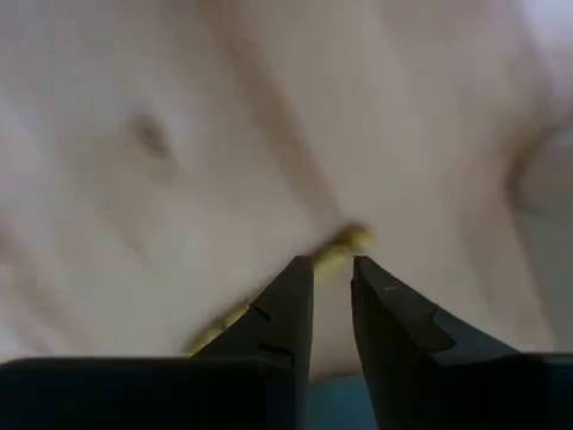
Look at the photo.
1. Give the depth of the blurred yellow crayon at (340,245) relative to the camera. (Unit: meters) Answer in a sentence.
The blurred yellow crayon at (340,245) lies at roughly 0.164 m from the camera.
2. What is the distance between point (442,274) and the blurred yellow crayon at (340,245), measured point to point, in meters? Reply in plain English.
Straight-line distance, point (442,274) to the blurred yellow crayon at (340,245): 0.053 m.
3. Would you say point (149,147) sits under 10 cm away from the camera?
no
